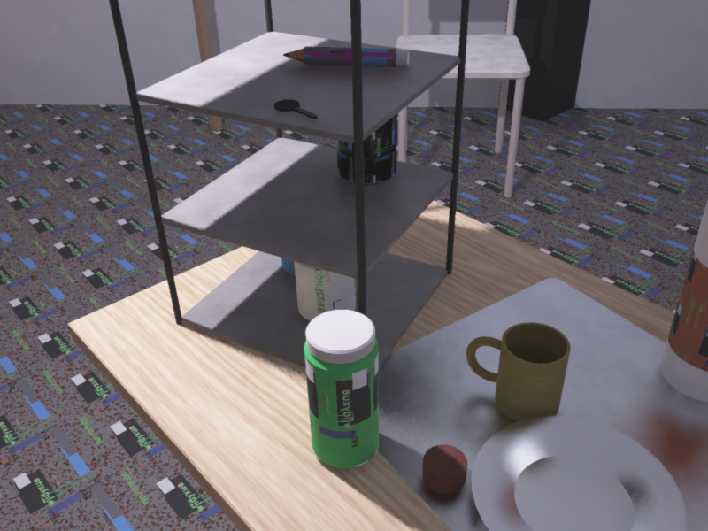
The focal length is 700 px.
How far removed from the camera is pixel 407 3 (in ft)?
8.29

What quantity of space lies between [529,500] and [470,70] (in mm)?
1836

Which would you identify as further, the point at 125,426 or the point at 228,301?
the point at 125,426

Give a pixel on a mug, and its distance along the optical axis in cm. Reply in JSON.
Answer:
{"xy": [522, 378], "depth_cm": 69.5}

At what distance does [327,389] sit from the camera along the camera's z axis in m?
0.62

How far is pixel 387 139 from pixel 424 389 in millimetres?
291

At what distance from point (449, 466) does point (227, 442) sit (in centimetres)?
22.6

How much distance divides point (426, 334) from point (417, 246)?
19.9cm

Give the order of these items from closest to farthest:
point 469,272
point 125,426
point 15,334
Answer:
1. point 469,272
2. point 125,426
3. point 15,334

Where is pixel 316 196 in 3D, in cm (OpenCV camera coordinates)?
(-4.4, -8.1, 82.9)

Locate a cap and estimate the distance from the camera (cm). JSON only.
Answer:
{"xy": [444, 469], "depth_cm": 65.2}

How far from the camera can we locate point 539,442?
69.0 centimetres

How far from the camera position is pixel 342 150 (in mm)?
836

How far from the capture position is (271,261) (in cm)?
98.0

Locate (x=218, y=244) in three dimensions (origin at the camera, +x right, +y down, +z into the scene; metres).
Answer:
(-0.441, -0.068, 2.280)

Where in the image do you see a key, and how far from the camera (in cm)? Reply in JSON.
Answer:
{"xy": [292, 106], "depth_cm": 66.8}

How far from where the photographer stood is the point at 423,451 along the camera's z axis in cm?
69.7

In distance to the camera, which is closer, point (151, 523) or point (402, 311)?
point (402, 311)

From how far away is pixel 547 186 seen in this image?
2.56 m

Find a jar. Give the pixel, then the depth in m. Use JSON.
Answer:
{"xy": [342, 388], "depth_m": 0.617}

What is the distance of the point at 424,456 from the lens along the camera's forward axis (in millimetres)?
666
